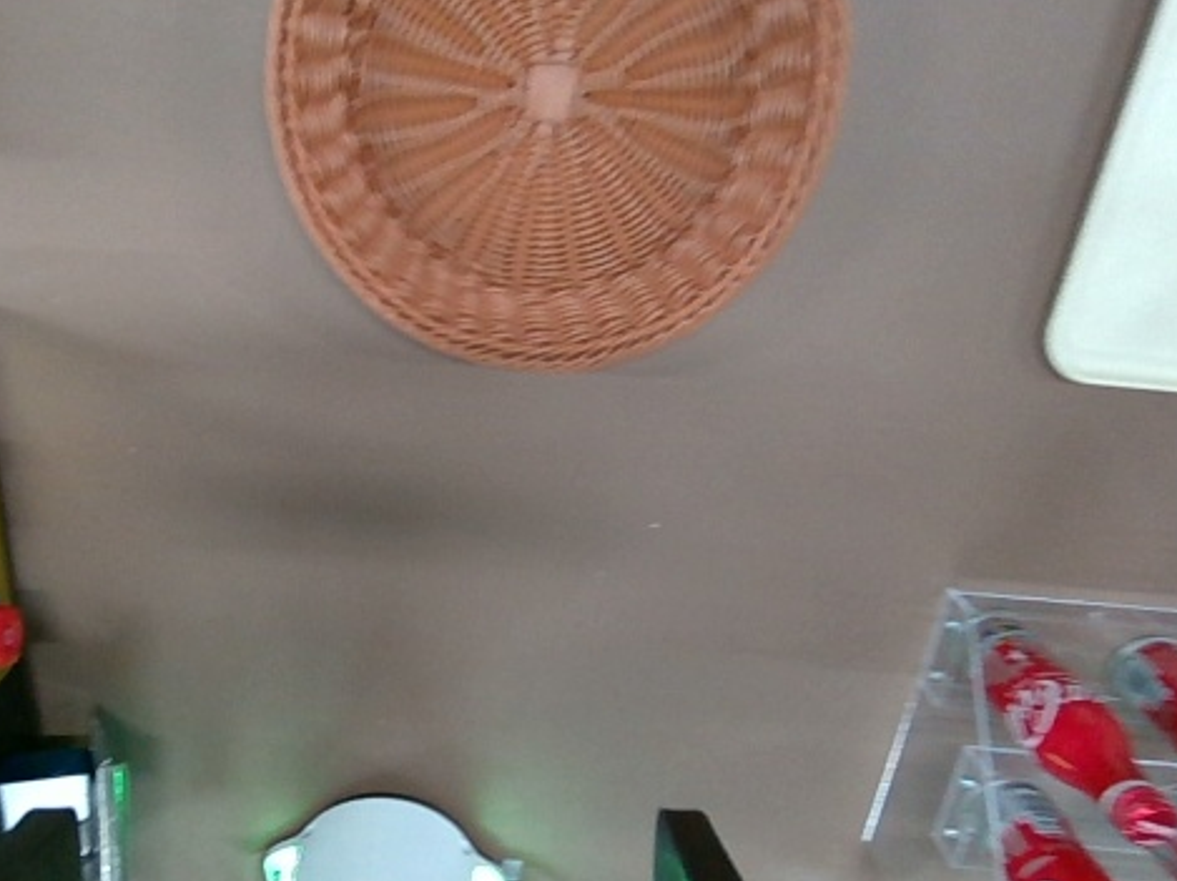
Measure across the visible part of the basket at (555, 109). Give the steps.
Real size ~ 29.0 cm
Opposite edges: (274, 134), (834, 134)
Size in the image = 834 - 274 = 560 px
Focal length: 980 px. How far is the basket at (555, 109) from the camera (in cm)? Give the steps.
Depth = focal length * real size / size in the image = 980 * 29.0 / 560 = 50.8 cm
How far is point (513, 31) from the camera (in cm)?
52.5
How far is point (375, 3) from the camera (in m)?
0.52
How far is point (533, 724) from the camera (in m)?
0.72
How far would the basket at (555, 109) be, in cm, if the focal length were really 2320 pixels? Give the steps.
Depth = focal length * real size / size in the image = 2320 * 29.0 / 560 = 120.1 cm
